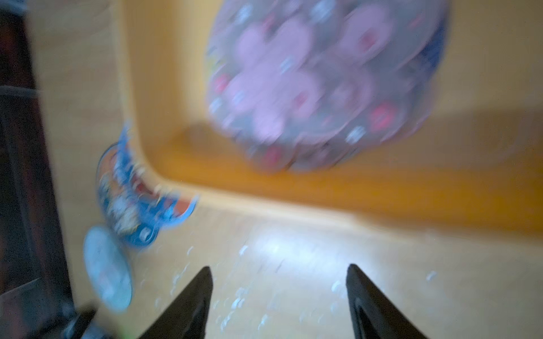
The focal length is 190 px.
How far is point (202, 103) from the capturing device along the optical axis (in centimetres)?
23.7

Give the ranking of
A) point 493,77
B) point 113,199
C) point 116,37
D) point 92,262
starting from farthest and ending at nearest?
1. point 92,262
2. point 113,199
3. point 116,37
4. point 493,77

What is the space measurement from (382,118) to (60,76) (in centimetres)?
59.7

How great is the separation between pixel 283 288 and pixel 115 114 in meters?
0.374

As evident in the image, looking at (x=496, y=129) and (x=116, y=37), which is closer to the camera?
(x=496, y=129)

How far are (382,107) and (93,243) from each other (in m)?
0.603

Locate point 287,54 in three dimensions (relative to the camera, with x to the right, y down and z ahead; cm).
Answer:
(1.5, -10.2, 18.3)

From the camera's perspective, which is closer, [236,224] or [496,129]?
[496,129]

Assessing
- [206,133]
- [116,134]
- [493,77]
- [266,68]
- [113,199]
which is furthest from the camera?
[113,199]

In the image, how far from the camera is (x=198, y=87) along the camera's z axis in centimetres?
23.6

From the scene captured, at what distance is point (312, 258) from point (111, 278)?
464 millimetres

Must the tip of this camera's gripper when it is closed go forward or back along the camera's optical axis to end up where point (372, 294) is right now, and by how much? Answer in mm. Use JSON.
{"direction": "back", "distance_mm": 20}

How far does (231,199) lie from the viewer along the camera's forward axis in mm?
152

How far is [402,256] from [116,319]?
60.4 centimetres

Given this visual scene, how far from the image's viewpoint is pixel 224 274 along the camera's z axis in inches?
10.60

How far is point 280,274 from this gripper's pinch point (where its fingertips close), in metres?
0.153

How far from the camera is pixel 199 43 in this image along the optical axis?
227mm

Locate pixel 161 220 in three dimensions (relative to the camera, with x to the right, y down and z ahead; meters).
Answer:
(-0.182, 0.079, 0.311)

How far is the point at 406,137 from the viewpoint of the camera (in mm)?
158

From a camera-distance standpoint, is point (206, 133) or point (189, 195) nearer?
point (189, 195)

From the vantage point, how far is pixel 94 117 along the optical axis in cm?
35.7

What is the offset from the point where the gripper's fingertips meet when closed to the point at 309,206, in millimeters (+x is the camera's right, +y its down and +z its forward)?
(24, -27, 32)

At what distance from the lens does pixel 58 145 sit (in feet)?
1.433

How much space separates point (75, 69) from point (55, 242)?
46.5cm

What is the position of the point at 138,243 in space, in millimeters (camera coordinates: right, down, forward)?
(-249, 129, 351)

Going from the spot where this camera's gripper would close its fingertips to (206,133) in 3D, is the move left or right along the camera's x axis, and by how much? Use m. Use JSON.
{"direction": "left", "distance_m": 0.085}

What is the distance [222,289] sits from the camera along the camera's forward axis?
27.6 cm
